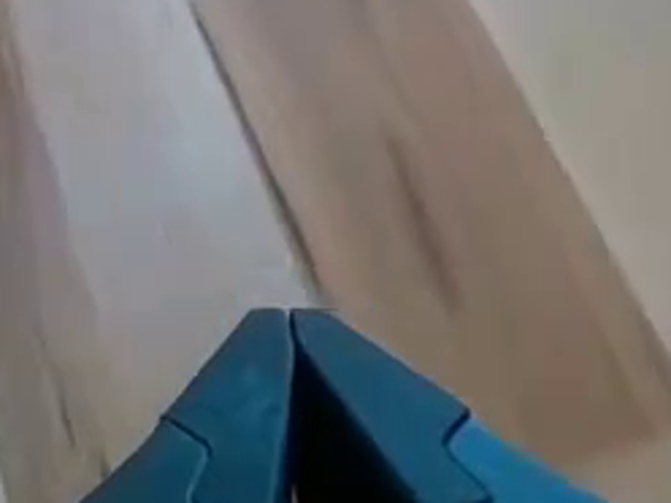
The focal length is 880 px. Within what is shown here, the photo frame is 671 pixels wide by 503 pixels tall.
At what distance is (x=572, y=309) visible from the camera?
0.411 ft

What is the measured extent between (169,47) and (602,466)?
83 millimetres

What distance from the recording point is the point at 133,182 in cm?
12.0

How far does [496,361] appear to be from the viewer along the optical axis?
12.0cm

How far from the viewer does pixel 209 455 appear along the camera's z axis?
69 mm

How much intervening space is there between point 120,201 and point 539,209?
6.0cm

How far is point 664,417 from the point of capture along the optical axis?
12.2 cm

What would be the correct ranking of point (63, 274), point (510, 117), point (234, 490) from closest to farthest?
1. point (234, 490)
2. point (63, 274)
3. point (510, 117)

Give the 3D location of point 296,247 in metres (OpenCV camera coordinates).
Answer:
(-0.006, -0.001, 0.121)

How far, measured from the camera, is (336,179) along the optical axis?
126mm

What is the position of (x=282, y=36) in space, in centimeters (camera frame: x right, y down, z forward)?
(-0.8, -3.3, 13.4)

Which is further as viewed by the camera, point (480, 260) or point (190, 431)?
point (480, 260)

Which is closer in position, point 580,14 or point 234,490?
point 234,490

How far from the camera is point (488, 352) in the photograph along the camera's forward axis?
121mm

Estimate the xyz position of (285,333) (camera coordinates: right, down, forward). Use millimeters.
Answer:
(-6, 9, 98)

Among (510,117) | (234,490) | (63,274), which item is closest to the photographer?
(234,490)

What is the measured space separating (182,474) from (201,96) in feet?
0.244

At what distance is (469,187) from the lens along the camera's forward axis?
5.12 inches

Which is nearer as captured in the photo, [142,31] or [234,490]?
[234,490]

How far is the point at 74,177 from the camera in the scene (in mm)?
119

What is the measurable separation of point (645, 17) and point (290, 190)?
68 mm

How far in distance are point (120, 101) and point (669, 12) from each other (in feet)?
0.299

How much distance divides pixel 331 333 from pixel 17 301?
43 millimetres
